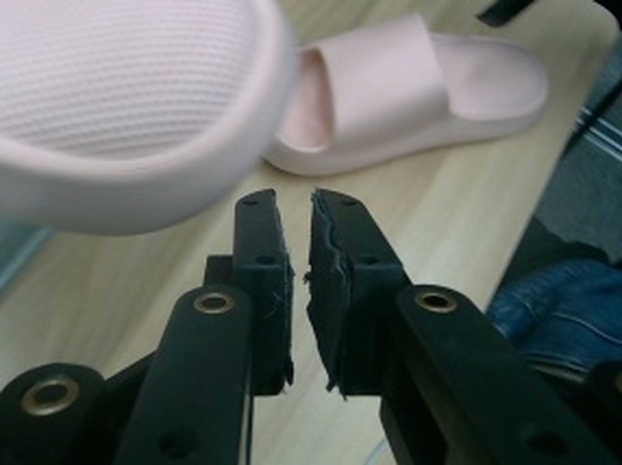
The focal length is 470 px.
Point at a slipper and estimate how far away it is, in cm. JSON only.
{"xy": [405, 90], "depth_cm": 31.6}
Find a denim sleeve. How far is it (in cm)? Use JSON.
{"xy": [583, 313], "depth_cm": 33.4}
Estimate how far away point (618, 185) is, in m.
1.163
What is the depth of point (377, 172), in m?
0.372
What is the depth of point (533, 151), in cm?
39.8
